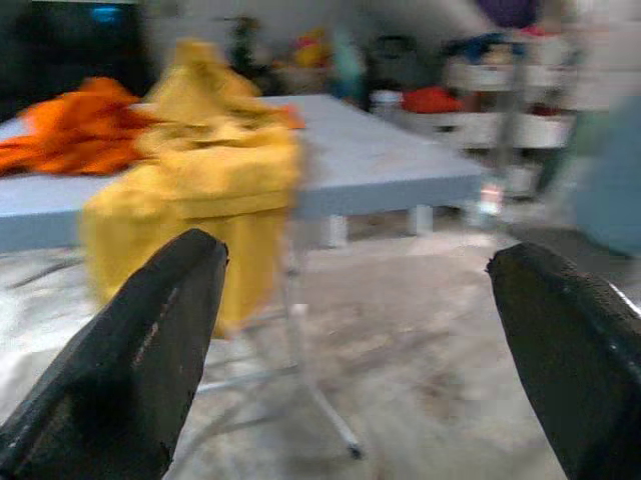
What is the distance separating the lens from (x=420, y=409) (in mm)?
1002

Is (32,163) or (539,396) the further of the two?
(32,163)

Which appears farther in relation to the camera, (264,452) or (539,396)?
(264,452)

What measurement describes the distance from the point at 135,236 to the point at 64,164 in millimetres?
164

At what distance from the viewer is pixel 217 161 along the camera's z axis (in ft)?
1.376

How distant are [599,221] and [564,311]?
3.714 feet

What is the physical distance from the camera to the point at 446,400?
1.025m

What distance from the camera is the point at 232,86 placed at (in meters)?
0.602

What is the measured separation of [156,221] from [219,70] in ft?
0.895

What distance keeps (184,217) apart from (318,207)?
0.159 meters

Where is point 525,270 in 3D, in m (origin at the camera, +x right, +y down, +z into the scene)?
(0.043, 0.006, 0.084)

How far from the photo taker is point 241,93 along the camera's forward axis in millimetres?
615

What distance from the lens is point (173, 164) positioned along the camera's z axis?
415 millimetres

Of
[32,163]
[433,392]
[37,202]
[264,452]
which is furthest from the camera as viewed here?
[433,392]

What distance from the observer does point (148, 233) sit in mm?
436

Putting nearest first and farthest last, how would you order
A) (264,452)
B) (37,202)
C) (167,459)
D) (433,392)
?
1. (167,459)
2. (37,202)
3. (264,452)
4. (433,392)

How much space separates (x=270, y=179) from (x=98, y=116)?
26.1cm

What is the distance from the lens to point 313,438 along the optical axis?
0.929 meters

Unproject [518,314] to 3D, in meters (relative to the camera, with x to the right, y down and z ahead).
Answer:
(0.044, 0.016, 0.088)

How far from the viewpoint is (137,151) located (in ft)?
1.712

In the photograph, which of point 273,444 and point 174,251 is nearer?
point 174,251

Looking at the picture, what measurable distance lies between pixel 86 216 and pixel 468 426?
0.936m

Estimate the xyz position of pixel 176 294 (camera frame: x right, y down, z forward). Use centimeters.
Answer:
(-2.4, 0.9, 7.0)
